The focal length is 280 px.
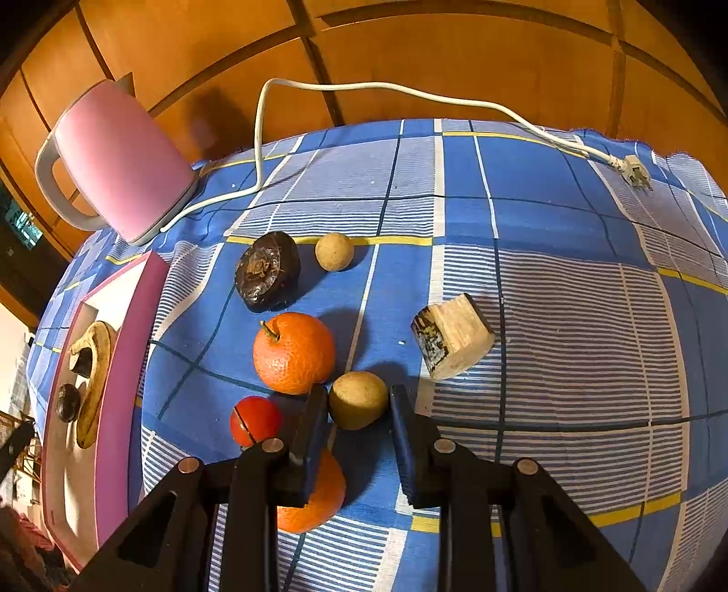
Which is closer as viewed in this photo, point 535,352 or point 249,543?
point 249,543

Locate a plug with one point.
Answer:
(634,170)

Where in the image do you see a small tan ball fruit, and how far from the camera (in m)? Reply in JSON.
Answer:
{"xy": [334, 252], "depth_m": 0.160}

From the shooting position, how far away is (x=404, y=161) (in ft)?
0.717

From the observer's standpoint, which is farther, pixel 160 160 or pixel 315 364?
pixel 160 160

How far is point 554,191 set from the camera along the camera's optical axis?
0.537 ft

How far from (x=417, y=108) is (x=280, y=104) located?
18.5 centimetres

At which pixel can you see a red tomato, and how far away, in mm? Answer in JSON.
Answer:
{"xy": [254, 420], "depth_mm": 111}

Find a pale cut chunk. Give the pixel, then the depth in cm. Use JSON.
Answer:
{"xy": [453, 336], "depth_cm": 10.2}

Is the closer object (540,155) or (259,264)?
(259,264)

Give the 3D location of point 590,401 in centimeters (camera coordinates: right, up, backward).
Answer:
(11.1, -4.0, -9.5)

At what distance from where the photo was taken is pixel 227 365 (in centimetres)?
15.1

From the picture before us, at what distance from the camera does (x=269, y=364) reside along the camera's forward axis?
115 mm

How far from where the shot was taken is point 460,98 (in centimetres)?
24.2

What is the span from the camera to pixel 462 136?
218mm

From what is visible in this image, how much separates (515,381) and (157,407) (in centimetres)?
18.6

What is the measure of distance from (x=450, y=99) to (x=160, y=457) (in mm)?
369

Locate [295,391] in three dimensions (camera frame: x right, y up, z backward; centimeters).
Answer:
(-2.8, -3.3, -11.9)

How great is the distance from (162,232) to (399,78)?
0.346 m

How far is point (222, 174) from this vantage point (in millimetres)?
301

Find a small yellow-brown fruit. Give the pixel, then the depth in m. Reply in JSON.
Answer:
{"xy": [358, 399], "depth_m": 0.109}

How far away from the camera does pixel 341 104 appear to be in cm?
29.0
